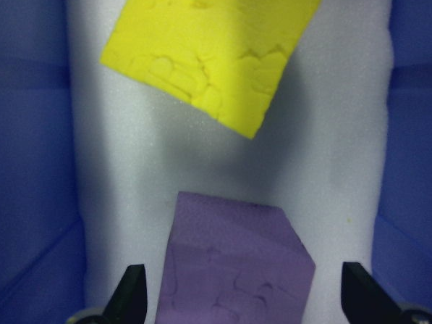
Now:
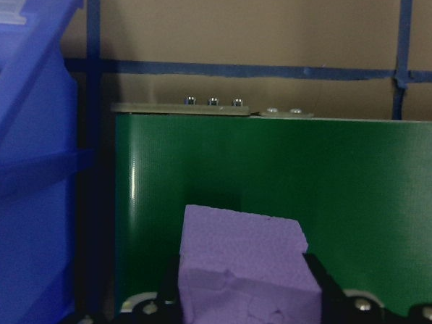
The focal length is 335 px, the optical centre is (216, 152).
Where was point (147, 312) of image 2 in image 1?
on the gripper
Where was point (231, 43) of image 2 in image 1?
out of view
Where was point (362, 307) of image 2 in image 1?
on the gripper
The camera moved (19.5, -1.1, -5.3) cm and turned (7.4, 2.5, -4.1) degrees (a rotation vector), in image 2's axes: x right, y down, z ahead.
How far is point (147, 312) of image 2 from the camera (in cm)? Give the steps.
In image 1: it moves with the camera, so can't triangulate
Depth by eye ≈ 11.2 cm
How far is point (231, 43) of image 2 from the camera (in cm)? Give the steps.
In image 1: out of view, so can't triangulate
Depth by eye ≈ 26.7 cm
